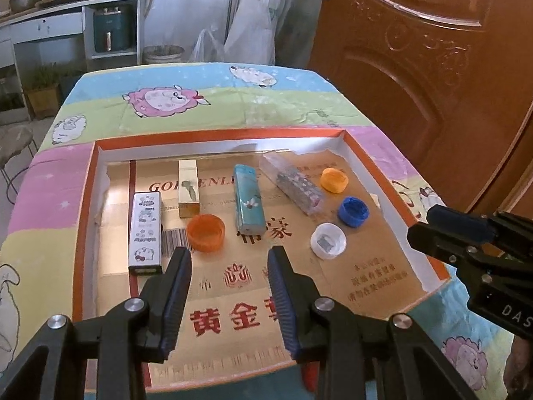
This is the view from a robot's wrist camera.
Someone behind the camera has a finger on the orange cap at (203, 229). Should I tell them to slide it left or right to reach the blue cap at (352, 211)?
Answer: Right.
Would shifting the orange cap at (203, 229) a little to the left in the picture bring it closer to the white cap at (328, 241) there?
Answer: No.
